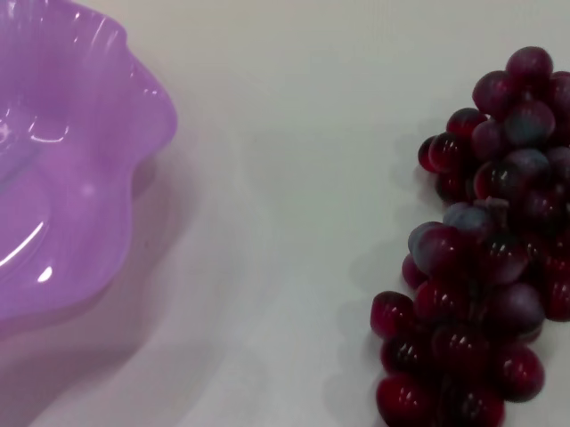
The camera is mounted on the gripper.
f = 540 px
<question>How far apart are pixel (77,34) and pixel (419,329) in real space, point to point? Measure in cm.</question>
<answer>20.8 centimeters</answer>
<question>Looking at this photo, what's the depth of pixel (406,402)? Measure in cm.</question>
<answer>17.7 centimeters</answer>
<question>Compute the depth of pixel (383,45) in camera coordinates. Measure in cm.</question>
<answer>33.3 centimeters</answer>
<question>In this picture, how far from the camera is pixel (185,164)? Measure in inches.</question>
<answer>11.0 inches</answer>
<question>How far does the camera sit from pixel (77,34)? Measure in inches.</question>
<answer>10.3 inches</answer>
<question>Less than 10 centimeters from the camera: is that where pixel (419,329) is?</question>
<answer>no</answer>
